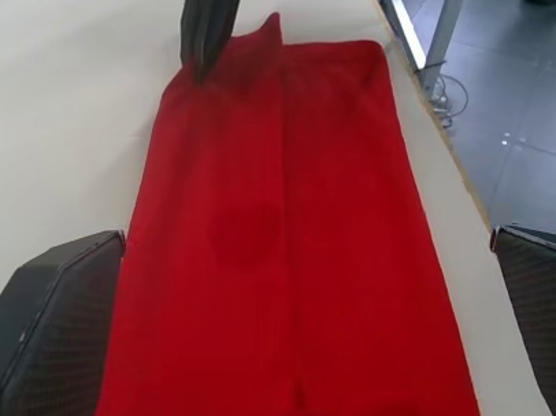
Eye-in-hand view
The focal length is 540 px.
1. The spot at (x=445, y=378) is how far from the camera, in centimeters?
Approx. 21.4 cm.
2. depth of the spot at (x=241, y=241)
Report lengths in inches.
Approx. 10.1 in.
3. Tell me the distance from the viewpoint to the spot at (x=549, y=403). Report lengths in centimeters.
Approx. 8.5 cm.
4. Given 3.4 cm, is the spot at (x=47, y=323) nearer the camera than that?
No.
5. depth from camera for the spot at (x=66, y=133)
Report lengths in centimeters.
Approx. 31.2 cm.
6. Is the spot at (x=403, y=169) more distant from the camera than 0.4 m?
No.
